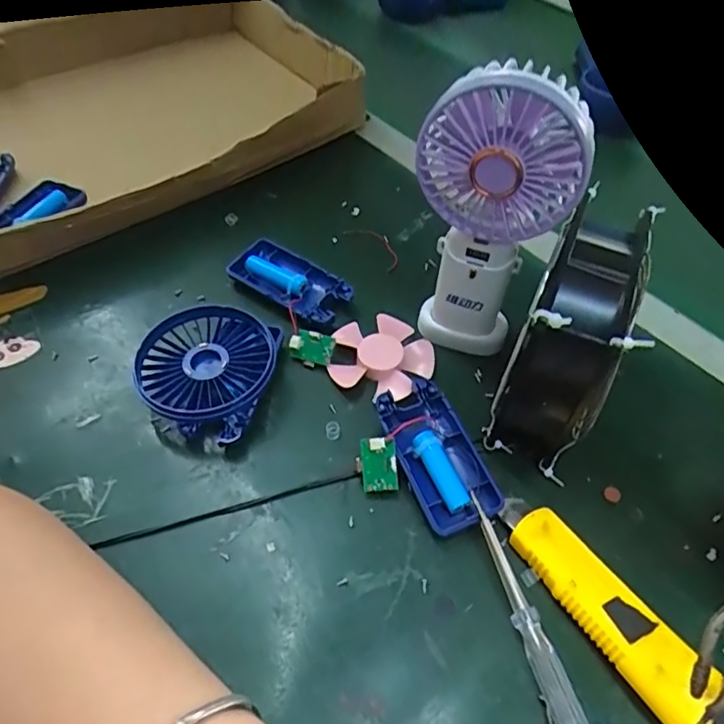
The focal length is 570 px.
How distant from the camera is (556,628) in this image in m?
0.294

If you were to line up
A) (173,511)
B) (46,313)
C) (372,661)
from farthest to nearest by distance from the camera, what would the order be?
(46,313) → (173,511) → (372,661)

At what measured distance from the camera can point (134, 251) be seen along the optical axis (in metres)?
0.456

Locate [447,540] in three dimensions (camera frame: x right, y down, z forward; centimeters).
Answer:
(4.8, 10.1, 32.3)

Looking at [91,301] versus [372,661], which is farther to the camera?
[91,301]

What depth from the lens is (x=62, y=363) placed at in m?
0.386

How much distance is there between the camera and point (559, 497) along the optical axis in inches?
13.31

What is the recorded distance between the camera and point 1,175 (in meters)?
0.468

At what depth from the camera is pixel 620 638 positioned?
0.275 m

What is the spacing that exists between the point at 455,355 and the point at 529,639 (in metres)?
0.194

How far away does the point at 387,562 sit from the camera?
31.3 cm

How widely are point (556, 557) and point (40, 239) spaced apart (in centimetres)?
39.4

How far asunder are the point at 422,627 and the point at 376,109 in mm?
811

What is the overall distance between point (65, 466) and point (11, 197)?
9.85 inches

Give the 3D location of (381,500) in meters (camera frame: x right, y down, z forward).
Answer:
(0.012, 0.081, 0.335)

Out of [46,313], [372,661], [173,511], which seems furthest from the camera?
[46,313]

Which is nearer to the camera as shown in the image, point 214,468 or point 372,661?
point 372,661

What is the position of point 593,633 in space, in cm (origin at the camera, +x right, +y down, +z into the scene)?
(11.4, 13.4, 28.0)

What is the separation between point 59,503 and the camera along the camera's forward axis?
1.063 feet

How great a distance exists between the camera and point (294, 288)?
41.9cm

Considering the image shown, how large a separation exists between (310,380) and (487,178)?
174 mm

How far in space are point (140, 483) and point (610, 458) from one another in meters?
0.285

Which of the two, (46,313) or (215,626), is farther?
(46,313)
